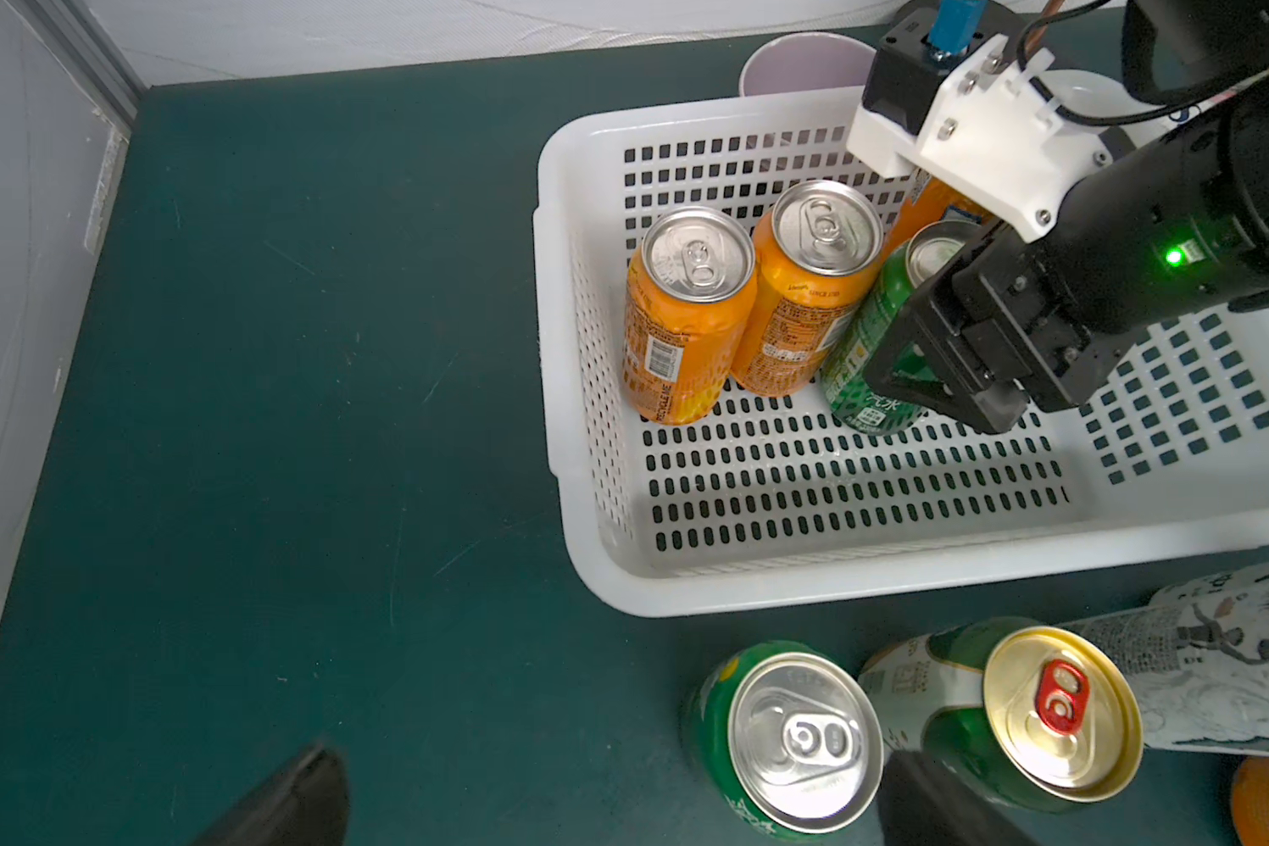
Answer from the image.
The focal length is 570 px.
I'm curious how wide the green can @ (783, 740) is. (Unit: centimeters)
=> Around 6.1 centimeters across.
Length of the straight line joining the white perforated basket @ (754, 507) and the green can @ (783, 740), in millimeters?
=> They're about 162 millimeters apart.
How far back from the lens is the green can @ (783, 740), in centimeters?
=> 20.0 centimeters from the camera.
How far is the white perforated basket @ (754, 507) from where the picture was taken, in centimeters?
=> It's 34.6 centimeters away.
